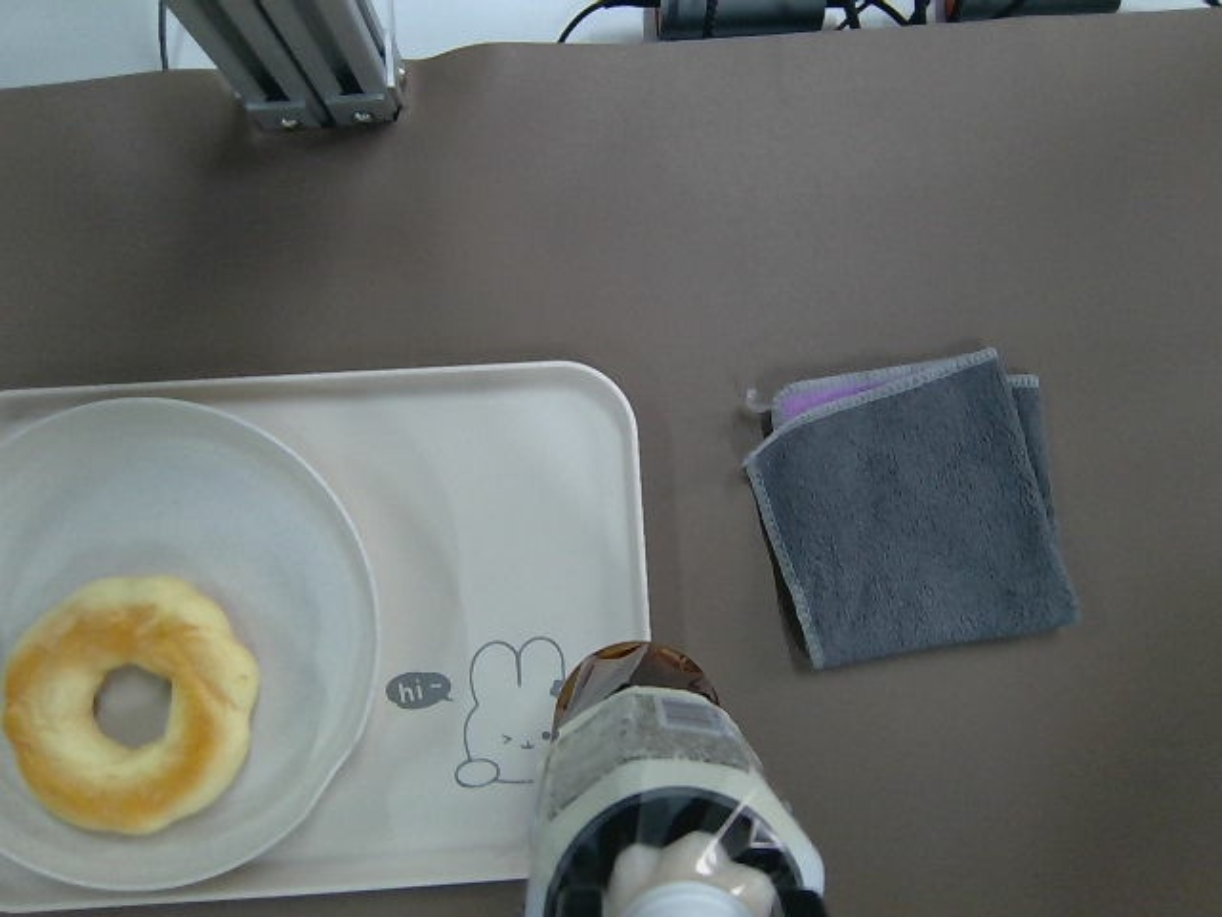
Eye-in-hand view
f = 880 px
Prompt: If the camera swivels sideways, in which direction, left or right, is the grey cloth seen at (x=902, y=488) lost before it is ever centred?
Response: left

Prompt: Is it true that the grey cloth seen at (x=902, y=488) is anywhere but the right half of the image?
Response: no

